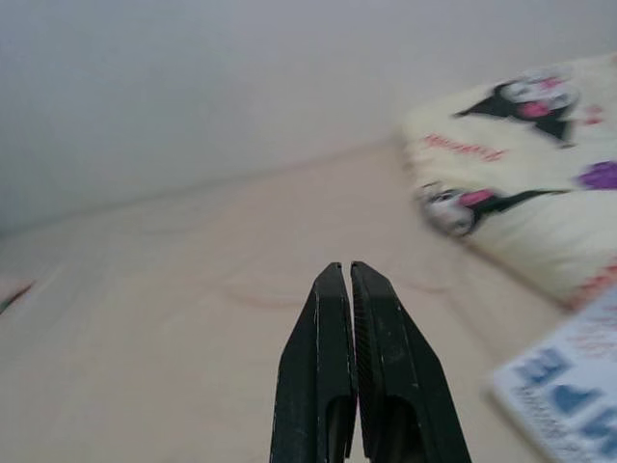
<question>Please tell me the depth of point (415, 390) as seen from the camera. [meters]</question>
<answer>~0.069 m.</answer>
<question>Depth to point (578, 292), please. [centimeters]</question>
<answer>~43.7 cm.</answer>
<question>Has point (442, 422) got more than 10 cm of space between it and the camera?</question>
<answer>No.</answer>
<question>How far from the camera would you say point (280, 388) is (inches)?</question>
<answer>~2.7 in.</answer>
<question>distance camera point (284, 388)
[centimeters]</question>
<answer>~7.0 cm.</answer>
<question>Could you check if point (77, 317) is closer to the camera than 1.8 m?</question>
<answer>Yes.</answer>
